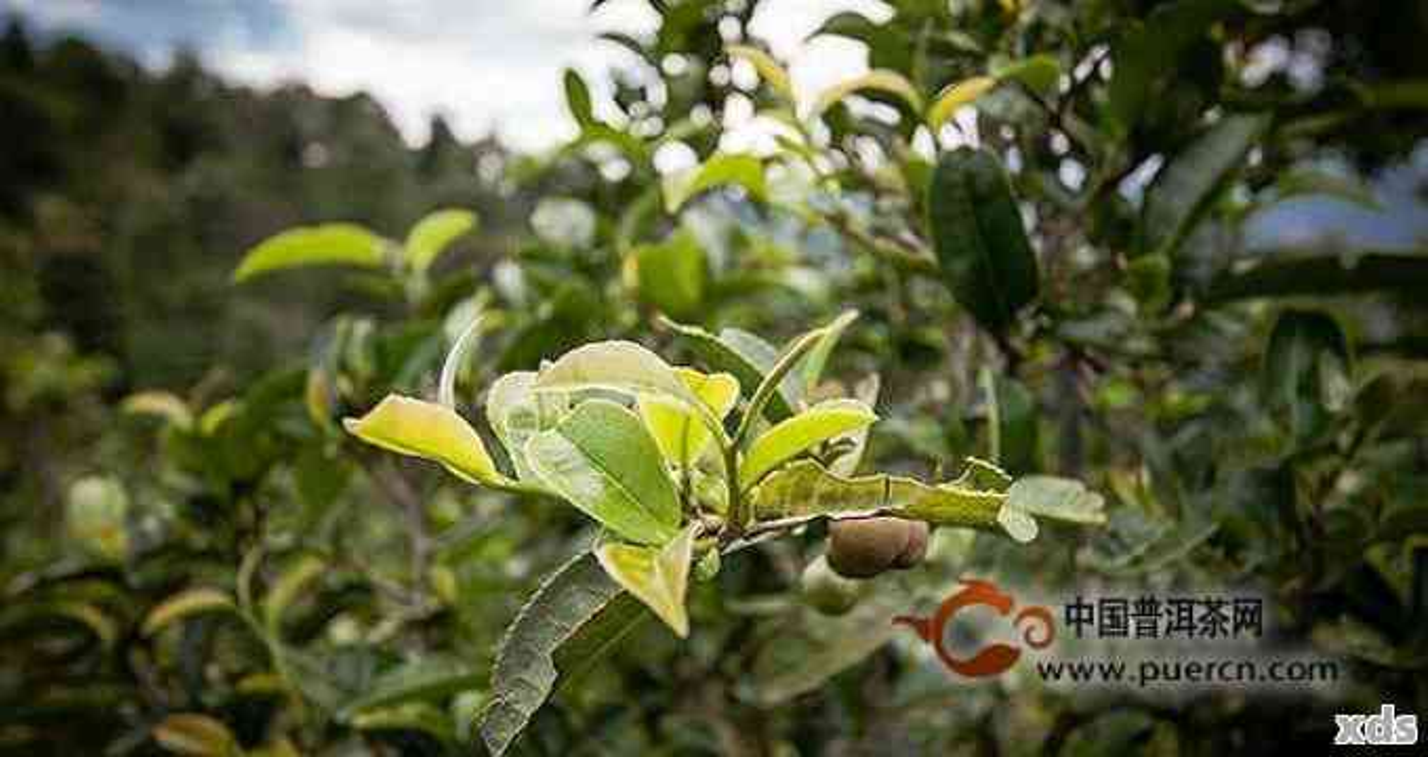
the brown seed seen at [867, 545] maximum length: 2 cm.
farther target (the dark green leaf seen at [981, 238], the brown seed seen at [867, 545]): The dark green leaf.
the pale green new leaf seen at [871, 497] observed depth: 41 cm.
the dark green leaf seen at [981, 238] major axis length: 6 cm.
